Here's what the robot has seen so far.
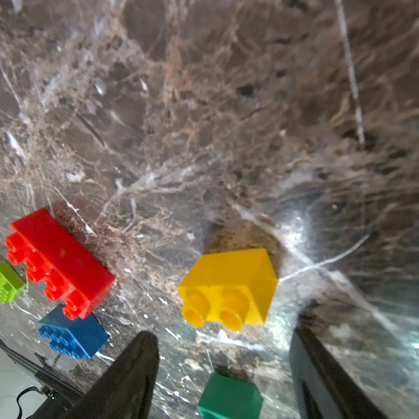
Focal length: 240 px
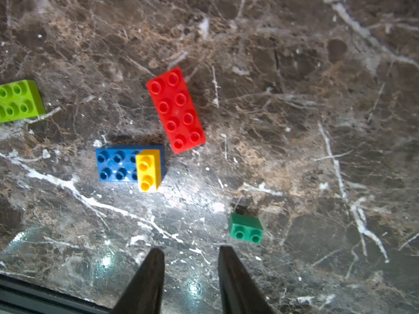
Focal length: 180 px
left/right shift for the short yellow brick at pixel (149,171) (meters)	left: 0.037
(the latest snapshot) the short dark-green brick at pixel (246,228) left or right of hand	right
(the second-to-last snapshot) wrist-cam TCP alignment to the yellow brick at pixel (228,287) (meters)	right: 0.001, up: 0.030
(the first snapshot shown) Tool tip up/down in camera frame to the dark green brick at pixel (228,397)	down
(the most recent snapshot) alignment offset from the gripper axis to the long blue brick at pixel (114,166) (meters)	left: 0.076, up: 0.003
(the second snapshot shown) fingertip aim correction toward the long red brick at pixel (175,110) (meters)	left: 0.015, up: 0.052
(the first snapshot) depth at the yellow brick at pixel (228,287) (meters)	0.080
